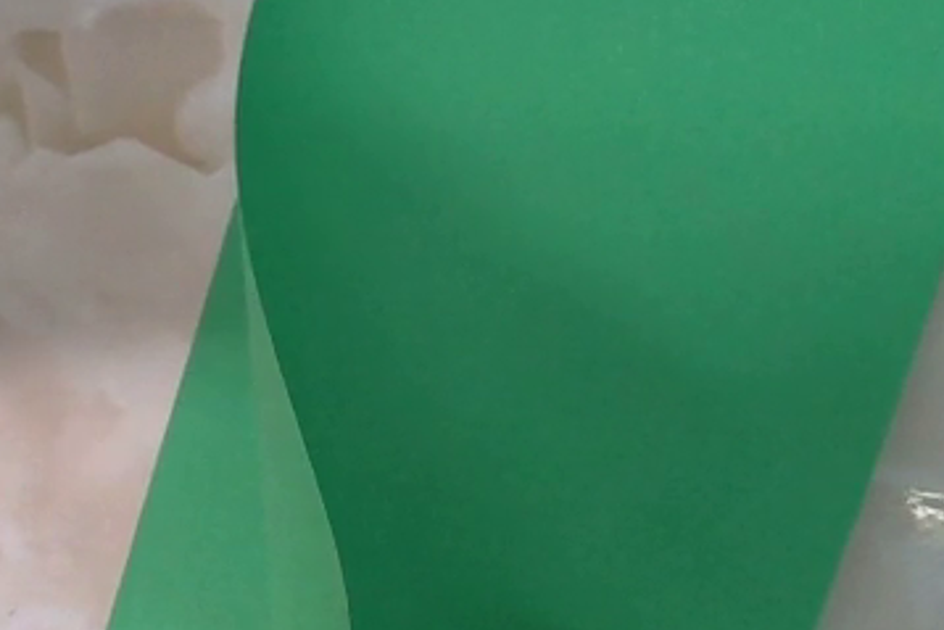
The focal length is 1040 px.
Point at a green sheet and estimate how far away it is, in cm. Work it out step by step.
Pixel: (644, 11)
Edges: (255, 20), (939, 266)
Size in pixels = sqrt((939 - 255)^2 + (266 - 20)^2) = 727 px
Real size: about 10.0 cm
Distance = focal length * real size / size in pixels = 1040 * 10.0 / 727 = 14.3 cm
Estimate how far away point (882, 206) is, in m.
0.125
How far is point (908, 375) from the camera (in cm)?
12.2
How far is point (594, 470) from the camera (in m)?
0.134
